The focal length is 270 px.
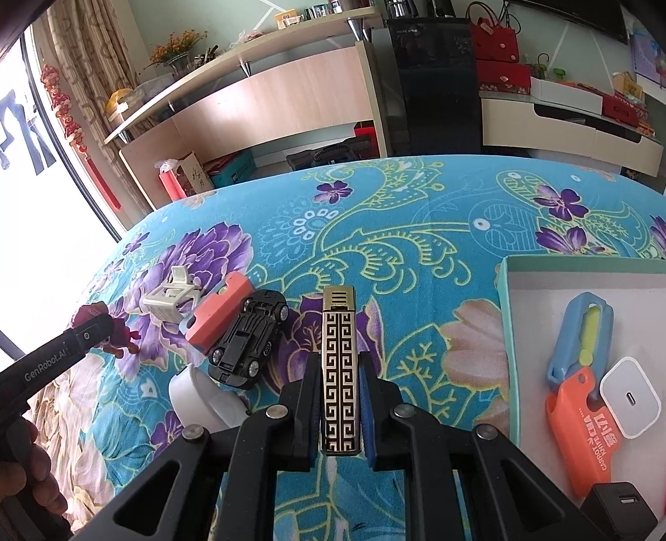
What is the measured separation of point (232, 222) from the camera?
0.315m

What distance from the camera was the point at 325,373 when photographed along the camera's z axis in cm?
10.4

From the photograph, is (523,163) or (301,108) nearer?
(523,163)

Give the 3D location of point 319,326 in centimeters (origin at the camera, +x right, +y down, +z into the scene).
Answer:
(-0.9, 3.9, 18.3)

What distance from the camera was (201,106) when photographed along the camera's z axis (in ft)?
3.966

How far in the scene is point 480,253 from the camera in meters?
0.186

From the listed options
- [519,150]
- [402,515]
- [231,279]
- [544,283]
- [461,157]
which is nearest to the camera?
[402,515]

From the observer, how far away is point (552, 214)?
18.9 centimetres

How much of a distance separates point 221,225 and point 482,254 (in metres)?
0.292

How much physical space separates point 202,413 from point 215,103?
5.219ft

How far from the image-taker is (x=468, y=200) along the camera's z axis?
22.7 cm

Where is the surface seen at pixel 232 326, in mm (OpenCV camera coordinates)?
(-69, 38, 173)

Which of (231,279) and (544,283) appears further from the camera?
(231,279)

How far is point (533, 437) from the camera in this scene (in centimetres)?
9.1

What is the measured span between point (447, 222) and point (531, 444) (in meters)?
0.181

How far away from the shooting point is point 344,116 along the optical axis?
3.909 feet

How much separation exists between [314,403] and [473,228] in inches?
7.52

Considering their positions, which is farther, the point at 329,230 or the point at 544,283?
the point at 329,230

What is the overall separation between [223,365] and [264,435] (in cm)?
10.2

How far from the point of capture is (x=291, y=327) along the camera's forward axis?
189 mm

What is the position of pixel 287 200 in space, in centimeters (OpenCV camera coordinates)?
(-5.4, -8.3, 30.7)

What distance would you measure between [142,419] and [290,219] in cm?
23.8

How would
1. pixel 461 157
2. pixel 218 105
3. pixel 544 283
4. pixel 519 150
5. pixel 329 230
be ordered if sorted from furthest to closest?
pixel 218 105
pixel 519 150
pixel 461 157
pixel 329 230
pixel 544 283
